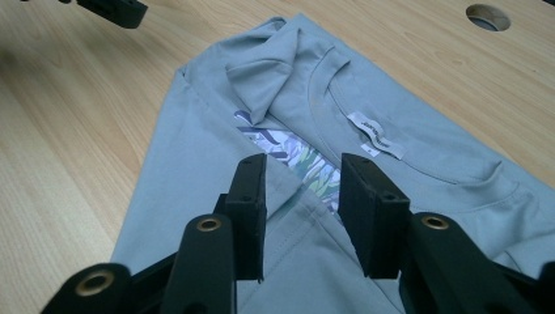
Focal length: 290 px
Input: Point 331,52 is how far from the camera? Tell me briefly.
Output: About 24.5 cm.
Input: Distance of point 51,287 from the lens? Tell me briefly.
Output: 16.7 cm.
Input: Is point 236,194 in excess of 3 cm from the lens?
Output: Yes.
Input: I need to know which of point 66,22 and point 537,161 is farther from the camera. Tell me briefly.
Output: point 66,22
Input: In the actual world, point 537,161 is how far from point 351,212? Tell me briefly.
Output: ~23.6 cm
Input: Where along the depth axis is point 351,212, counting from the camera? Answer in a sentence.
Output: It's roughly 9.2 cm from the lens.
